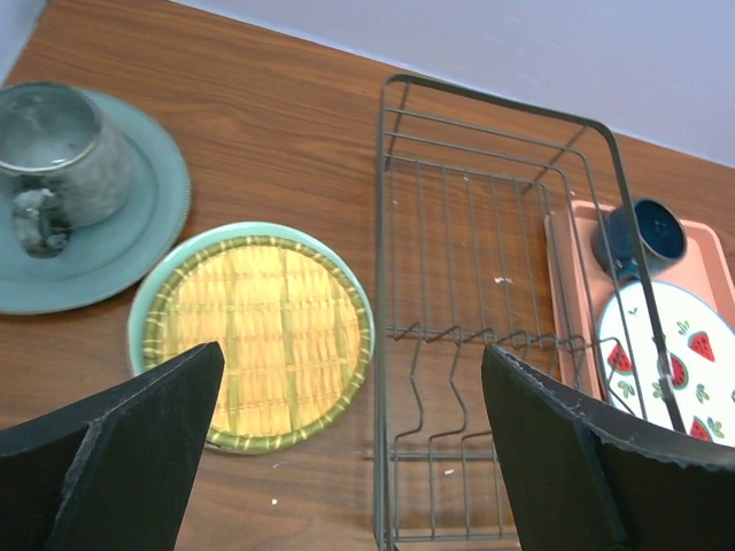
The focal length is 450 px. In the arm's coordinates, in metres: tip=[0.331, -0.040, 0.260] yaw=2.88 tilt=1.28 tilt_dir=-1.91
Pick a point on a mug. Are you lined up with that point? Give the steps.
Mug: at (64, 157)
Where the gripper would land if lowered vertically: (287, 426)
Error right in the picture ≈ -0.180 m
Error up in the picture ≈ 0.174 m
Picture right, in the arm's axes = (cos(yaw), sin(yaw)) = (cos(2.88), sin(2.88)) = (-0.966, 0.259)
Picture up, in the arm's axes = (-sin(yaw), cos(yaw)) = (-0.259, -0.966)
Move = error right × picture right + error up × picture up = -0.180 × (-0.966, 0.259) + 0.174 × (-0.259, -0.966) = (0.129, -0.215) m
Target = tip + move = (0.331, -0.040) + (0.129, -0.215) = (0.460, -0.255) m
Distance to move = √(0.129² + (-0.215)²) = 0.251 m
Lined up (within 0.02 m)? 0.251 ≥ 0.02, so no
